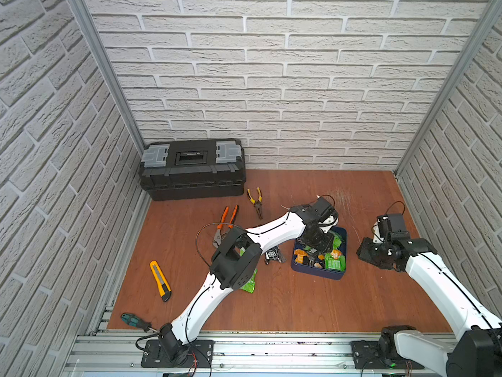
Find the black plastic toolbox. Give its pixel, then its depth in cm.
(206, 167), 100.2 cm
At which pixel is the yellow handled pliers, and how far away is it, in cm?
(253, 200), 110.8 cm
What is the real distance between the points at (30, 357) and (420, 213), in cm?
136.6
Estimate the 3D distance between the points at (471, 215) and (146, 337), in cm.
106.4
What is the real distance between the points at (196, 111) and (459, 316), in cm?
100.3
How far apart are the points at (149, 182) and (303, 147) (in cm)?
66.8
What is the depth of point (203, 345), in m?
0.77
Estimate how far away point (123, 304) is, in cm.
85.2
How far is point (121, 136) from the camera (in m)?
1.01
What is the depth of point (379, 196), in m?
1.14
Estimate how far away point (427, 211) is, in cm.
106.0
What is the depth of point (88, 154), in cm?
81.0
